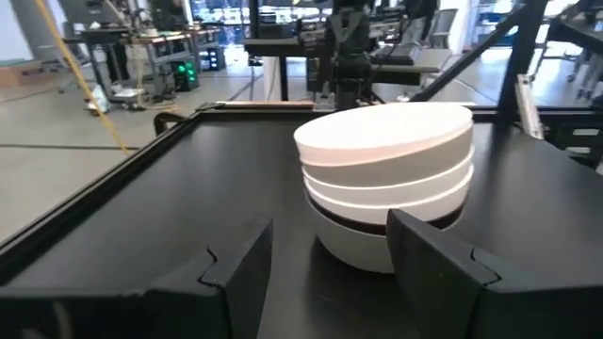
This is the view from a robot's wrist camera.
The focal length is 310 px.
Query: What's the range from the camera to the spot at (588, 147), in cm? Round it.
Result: 70 cm.
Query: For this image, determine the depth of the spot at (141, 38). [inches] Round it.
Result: Roughly 183 in from the viewpoint.
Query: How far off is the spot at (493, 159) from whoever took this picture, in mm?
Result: 513 mm.
